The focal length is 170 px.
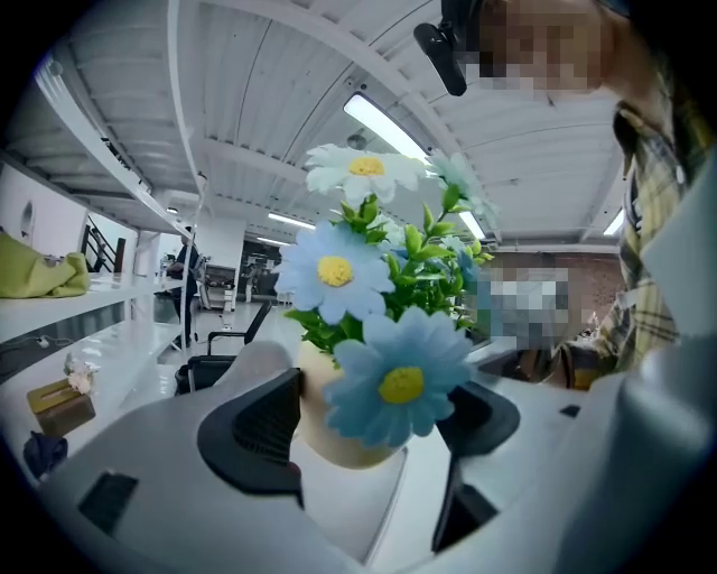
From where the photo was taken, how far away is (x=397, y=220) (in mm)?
4553

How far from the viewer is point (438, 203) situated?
3.205 m

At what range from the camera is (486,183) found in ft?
6.825

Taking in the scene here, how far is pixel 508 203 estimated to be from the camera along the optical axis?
7.349ft

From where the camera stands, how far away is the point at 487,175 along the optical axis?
1918mm

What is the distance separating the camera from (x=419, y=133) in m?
1.715

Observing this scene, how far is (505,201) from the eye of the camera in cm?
222.7
